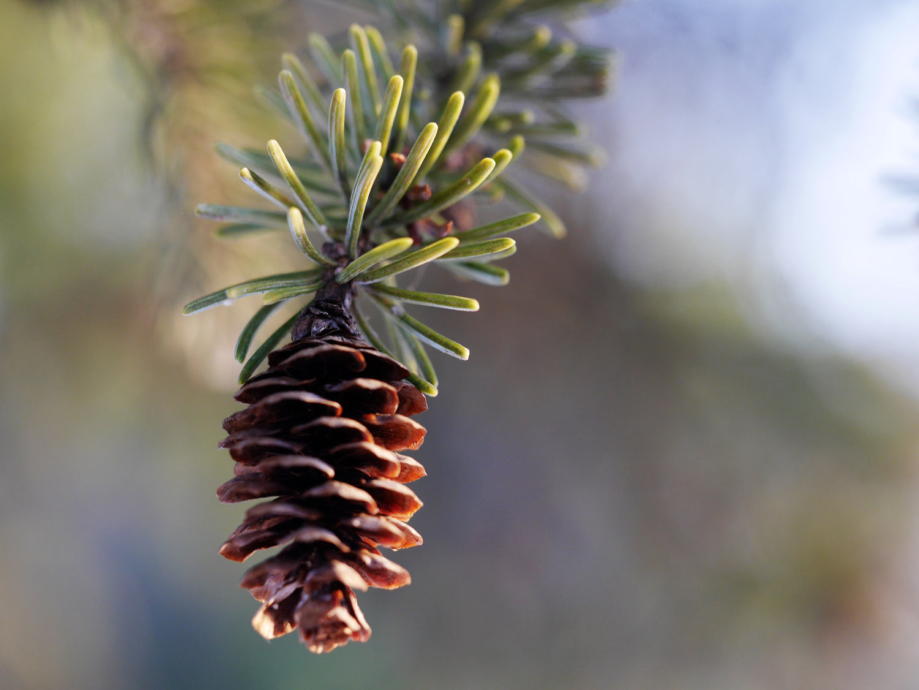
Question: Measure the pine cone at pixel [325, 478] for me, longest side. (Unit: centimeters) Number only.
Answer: 3.6

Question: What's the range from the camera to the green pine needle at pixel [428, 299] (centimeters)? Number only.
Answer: 7.1

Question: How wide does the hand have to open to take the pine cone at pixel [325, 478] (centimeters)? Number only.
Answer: 1.9

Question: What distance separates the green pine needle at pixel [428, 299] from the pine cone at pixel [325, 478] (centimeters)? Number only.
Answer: 2.2

